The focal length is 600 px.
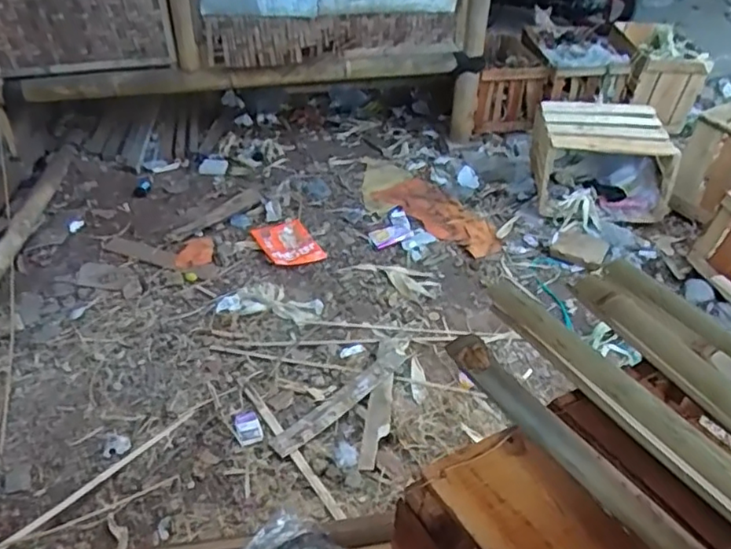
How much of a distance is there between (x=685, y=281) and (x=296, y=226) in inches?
61.67

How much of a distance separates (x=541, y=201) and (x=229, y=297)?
1.394m

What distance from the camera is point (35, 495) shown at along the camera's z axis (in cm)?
155.7

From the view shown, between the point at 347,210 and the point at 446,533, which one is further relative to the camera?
the point at 347,210

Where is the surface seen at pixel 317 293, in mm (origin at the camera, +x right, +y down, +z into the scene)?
(-178, 72, 2251)

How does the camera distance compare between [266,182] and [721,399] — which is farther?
[266,182]

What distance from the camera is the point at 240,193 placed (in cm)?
276.6

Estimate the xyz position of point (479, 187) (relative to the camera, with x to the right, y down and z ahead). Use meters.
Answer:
(0.534, -0.405, 2.803)

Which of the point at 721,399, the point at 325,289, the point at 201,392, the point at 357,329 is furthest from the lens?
the point at 325,289

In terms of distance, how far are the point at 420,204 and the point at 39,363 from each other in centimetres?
163.0

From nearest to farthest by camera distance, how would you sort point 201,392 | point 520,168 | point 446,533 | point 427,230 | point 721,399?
point 446,533, point 721,399, point 201,392, point 427,230, point 520,168

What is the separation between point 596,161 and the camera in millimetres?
2581

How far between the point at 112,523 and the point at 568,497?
1403 mm

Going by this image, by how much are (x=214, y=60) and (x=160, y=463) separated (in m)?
1.860

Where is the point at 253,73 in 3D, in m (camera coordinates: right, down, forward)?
(-0.506, -0.907, 2.714)

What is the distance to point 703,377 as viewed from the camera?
477mm

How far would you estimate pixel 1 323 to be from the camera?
2025 mm

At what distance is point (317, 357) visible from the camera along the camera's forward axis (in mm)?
1951

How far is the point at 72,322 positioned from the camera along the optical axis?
82.93 inches

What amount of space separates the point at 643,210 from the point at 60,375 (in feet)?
7.394

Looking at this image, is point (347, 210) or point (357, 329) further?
point (347, 210)

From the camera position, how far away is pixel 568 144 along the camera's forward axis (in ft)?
7.954

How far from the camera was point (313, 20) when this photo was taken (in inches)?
100.43
